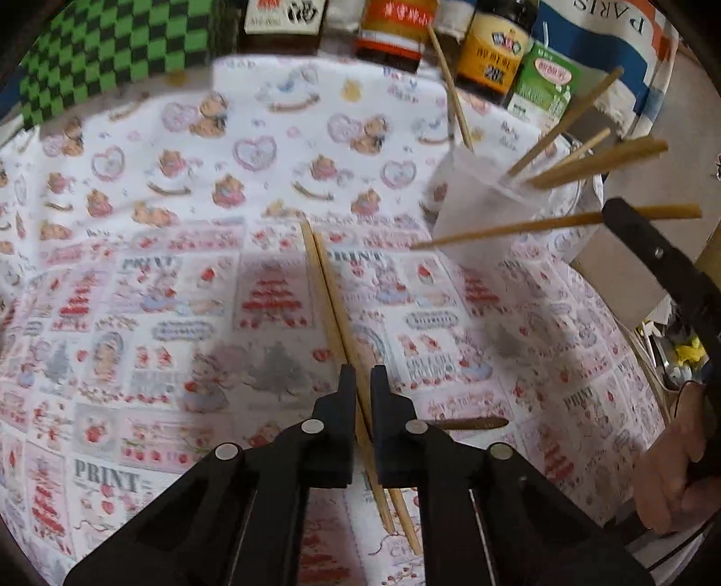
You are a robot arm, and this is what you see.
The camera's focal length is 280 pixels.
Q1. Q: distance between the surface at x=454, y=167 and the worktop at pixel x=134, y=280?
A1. 27.8 cm

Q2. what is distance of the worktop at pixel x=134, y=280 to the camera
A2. 16.2 cm

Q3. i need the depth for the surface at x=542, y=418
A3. 15.8 cm

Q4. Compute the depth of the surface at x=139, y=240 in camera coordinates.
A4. 18.7 cm

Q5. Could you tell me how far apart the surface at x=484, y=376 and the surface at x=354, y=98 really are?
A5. 22.6 cm

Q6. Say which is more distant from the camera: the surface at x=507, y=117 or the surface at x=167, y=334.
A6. The surface at x=507, y=117

